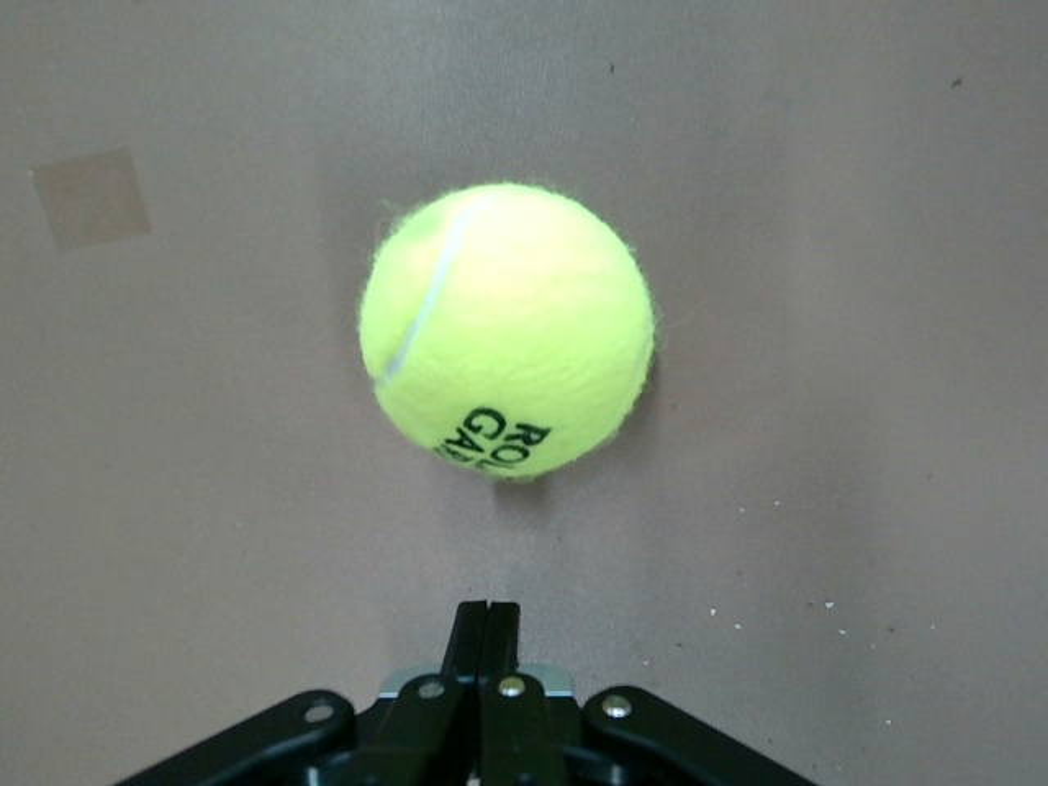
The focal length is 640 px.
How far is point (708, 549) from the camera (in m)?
0.193
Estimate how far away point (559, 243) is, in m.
0.126
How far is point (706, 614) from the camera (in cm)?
19.8
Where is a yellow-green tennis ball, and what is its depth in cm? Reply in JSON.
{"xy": [508, 320], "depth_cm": 12.1}
